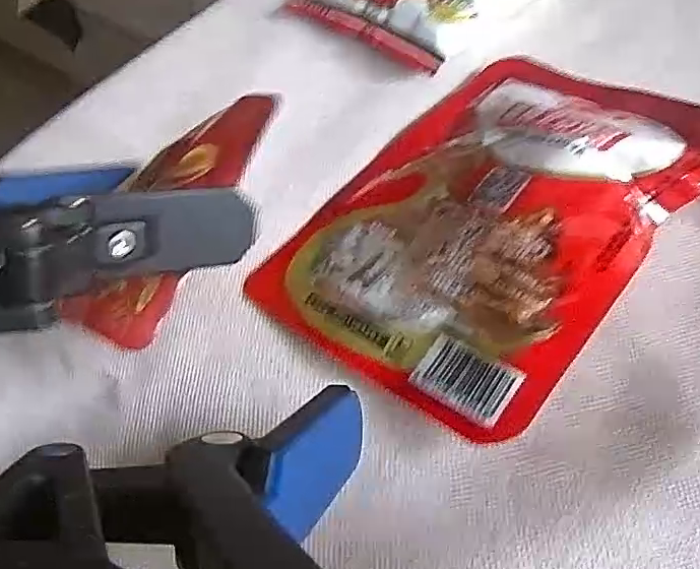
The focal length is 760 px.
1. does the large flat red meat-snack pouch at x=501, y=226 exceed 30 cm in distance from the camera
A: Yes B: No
B
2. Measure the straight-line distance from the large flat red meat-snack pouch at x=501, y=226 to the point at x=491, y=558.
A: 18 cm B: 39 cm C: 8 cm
C
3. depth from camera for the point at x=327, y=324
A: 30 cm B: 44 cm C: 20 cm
C
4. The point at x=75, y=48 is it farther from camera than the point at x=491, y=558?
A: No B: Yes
B
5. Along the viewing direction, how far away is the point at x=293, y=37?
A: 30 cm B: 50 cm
A
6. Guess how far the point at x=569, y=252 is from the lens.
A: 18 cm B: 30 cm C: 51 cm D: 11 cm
A
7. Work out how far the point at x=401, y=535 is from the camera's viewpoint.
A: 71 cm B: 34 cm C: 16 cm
C
